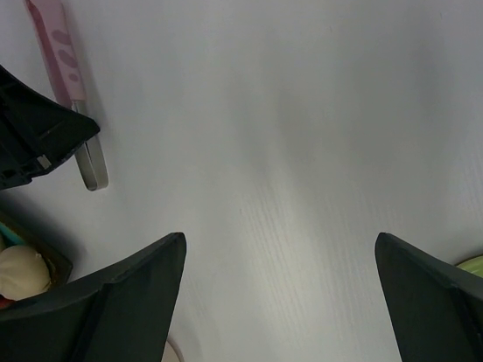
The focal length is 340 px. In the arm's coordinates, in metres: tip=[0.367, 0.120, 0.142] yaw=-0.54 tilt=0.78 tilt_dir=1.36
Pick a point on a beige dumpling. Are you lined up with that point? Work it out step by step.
Beige dumpling: pixel (24, 271)
Going straight down, the gripper lands at: (331, 199)
Gap right in the picture ≈ -0.293 m
Gap up in the picture ≈ -0.078 m
Picture right, in the arm's axes = (cos(yaw), sin(yaw)) = (cos(-0.54), sin(-0.54)) = (0.858, -0.514)
Picture up, in the arm's axes = (-sin(yaw), cos(yaw)) = (0.514, 0.858)
Move = gap right × picture right + gap up × picture up = -0.293 × (0.858, -0.514) + (-0.078) × (0.514, 0.858) = (-0.291, 0.084) m
Goal = tip + move = (0.367, 0.120) + (-0.291, 0.084) = (0.076, 0.204) m
Distance to move = √((-0.291)² + 0.084²) = 0.303 m
Lined up (within 0.02 m)? 0.303 ≥ 0.02, so no
